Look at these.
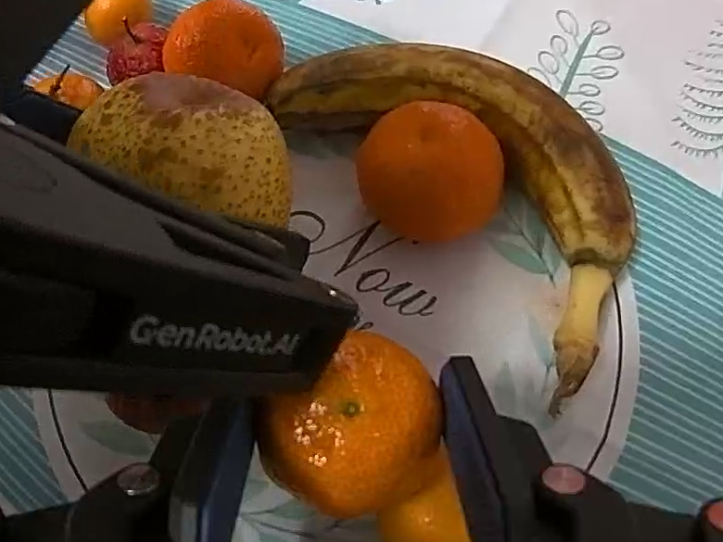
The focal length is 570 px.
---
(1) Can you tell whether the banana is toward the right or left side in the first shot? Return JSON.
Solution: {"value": "right"}
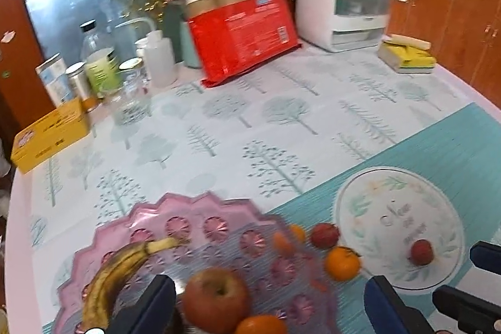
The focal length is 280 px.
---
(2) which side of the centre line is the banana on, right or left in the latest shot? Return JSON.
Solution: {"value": "left"}
